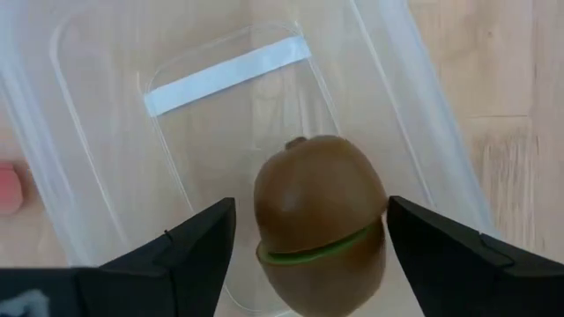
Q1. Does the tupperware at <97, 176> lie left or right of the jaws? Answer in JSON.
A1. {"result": "left"}

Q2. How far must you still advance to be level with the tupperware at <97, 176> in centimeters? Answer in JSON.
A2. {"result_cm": 3.0}

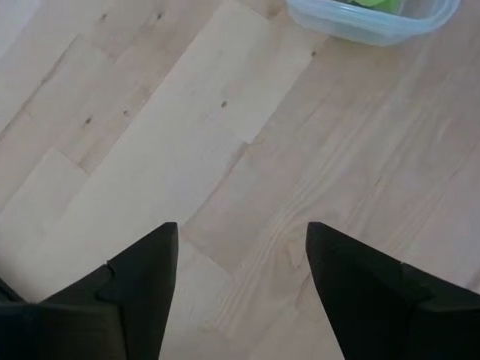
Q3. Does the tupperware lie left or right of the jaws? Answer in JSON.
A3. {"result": "right"}

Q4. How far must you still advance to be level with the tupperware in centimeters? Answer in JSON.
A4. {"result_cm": 14.3}

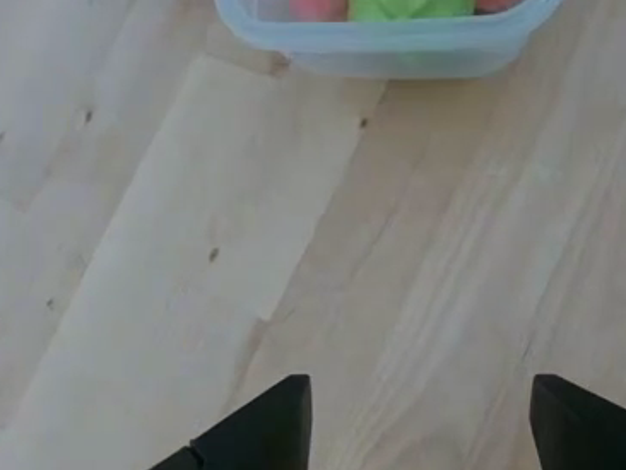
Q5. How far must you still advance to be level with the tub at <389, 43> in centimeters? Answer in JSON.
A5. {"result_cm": 10.5}

